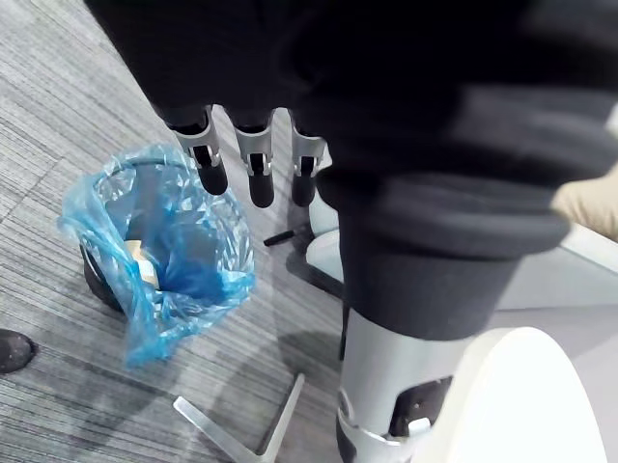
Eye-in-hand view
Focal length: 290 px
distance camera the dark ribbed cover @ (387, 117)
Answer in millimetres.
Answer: 56 mm.
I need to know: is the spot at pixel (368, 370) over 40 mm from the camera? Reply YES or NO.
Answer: YES.
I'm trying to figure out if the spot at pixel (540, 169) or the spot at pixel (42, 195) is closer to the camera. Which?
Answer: The spot at pixel (540, 169).
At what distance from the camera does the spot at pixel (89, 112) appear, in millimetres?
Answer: 597 mm.
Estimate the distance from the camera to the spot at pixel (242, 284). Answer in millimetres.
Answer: 463 mm.
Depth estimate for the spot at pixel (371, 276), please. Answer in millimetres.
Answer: 71 mm.
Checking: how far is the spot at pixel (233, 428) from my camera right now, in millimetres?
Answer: 627 mm.
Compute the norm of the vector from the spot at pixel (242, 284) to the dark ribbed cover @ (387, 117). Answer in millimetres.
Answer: 437 mm.
